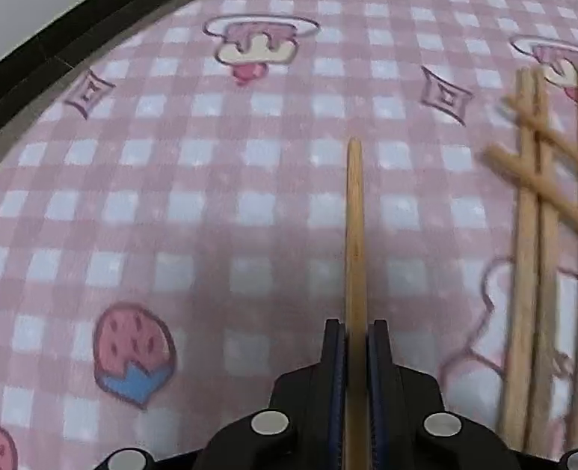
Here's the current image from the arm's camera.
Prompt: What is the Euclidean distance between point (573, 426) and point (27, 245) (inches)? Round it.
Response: 7 in

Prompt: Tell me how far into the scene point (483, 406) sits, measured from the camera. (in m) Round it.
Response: 0.12 m

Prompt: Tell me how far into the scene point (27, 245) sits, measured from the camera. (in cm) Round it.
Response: 14 cm

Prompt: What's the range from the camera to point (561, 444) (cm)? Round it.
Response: 11 cm

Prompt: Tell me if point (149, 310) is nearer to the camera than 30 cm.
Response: yes

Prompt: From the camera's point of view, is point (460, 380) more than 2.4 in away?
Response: yes

